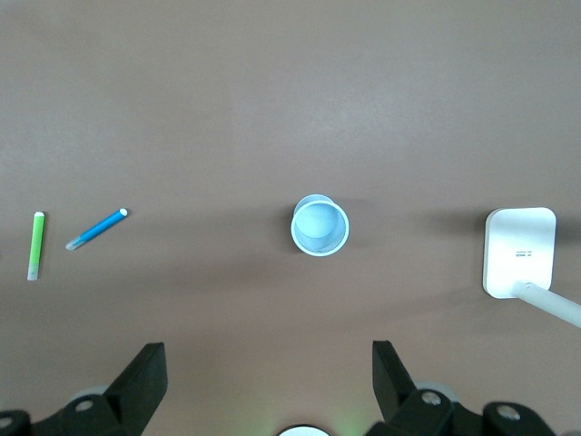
[INFO] sensor-to-blue cup seen at (319,226) distance: 25.1 inches
[INFO] farther item, point (513,16) vs point (464,384): Point (464,384)
[INFO] depth to point (282,30): 23.2 inches
[INFO] point (371,242) distance from viewpoint: 25.6 inches
[INFO] camera range to point (244,371): 27.4 inches
